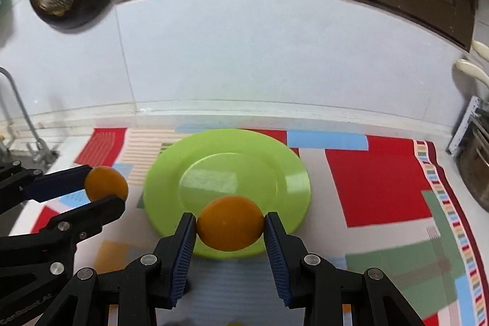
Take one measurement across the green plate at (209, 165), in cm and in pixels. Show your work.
Physical size ≈ 22.1 cm
Opposite edges: (144, 183), (309, 179)
Apparent size = √((309 − 144)² + (183 − 179)²) = 165 px
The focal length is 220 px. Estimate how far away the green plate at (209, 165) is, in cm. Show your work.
Depth = focal length × physical size / apparent size = 220 × 22.1 / 165 = 29.5 cm
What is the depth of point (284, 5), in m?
0.246
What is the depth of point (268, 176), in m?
0.302
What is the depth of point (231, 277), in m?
0.206
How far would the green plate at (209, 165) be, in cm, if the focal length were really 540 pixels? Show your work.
Depth = focal length × physical size / apparent size = 540 × 22.1 / 165 = 72.3 cm
